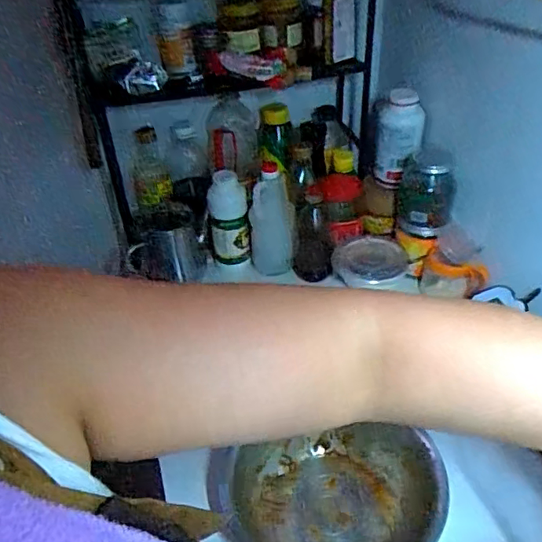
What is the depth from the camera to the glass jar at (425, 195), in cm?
94.8
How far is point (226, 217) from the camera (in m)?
0.956
